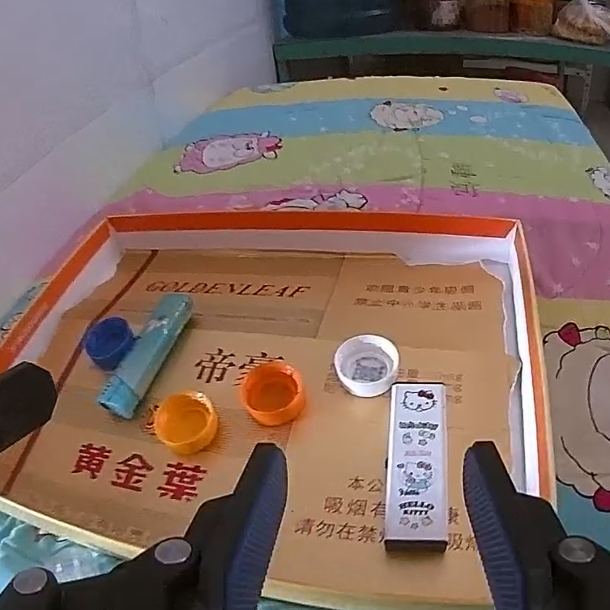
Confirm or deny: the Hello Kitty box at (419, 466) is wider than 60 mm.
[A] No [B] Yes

A

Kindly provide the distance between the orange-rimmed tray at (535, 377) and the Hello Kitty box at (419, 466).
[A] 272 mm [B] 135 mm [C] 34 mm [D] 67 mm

D

